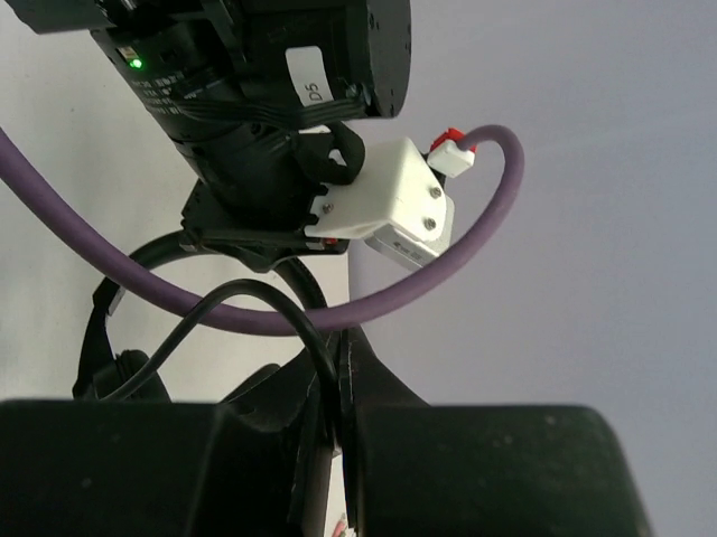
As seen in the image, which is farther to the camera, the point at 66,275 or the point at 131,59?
the point at 66,275

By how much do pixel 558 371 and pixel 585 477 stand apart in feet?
1.98

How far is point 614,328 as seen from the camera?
53.3 cm

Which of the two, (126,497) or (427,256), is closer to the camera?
(126,497)

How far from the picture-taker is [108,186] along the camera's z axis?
1.520 ft

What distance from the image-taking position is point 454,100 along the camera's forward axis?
670 mm

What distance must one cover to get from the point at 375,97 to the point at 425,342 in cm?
57.2

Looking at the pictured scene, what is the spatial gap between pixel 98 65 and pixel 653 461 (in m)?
0.76

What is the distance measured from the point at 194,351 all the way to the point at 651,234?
56.4cm

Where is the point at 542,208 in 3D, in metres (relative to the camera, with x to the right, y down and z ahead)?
(0.248, -0.090, 0.589)

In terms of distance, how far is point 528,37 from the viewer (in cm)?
60.0

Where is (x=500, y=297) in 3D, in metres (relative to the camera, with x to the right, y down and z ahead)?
(0.200, 0.031, 0.621)

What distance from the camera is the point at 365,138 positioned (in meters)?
0.77

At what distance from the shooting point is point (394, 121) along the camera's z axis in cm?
73.5

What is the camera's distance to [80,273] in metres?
0.44

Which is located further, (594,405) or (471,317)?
(471,317)

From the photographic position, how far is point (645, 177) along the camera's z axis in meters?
0.52
